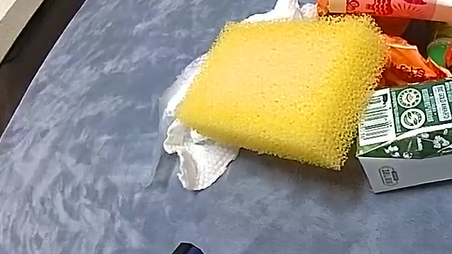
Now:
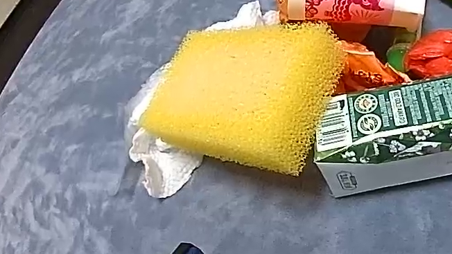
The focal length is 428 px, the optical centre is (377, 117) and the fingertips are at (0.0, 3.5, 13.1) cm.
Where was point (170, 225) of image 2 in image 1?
[205, 218]
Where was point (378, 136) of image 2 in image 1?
[422, 131]
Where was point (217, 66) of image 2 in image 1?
[258, 58]
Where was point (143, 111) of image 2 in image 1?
[179, 103]
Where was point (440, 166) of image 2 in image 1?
out of view
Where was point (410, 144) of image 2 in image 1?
out of view
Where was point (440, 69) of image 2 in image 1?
out of view
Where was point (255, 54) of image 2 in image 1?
[297, 46]
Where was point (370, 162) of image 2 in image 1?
[413, 158]
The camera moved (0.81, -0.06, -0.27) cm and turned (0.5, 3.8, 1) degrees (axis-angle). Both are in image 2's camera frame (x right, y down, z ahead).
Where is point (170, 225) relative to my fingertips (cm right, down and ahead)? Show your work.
Same point in image 1: (205, 218)
Lens distortion: too large to triangulate
Estimated depth ≈ 24.7 cm
Right of the camera ≈ -13.4 cm
Down from the camera ≈ 7.0 cm
Offset = (right, down, depth) - fingertips = (-13.4, 7.0, 24.7) - (0.0, 3.5, 13.1) = (-13.4, 3.5, 11.6) cm
Between the fingers? no
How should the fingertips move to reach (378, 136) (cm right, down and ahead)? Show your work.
Same point in image 1: (422, 131)
Lens distortion: small
With the camera's turn undone = (422, 131) rotated by (-0.5, -3.8, -1) degrees = (394, 134)
Parallax in x = 394 - 378 = 16 px
Pixels from centre = 394 - 377 = 17 px
Depth = (focal length · move right - pixels from centre · move ahead) / parallax = (428 · 0.81 - 17 · (-0.27)) / 16 = (346.68 - (-4.59)) / 16 = 351.27 / 16 = 22.0 cm
Right of the camera = (x - centre x) · depth / focal length = (378 - 377) · 22.0 / 428 = 0.1 cm
Down from the camera = (y - centre y) · depth / focal length = (136 - 117) · 22.0 / 428 = 1.0 cm
Offset = (right, down, depth) - fingertips = (0.1, 1.0, 22.0) - (0.0, 3.5, 13.1) = (0.1, -2.5, 8.9) cm
Between the fingers? no
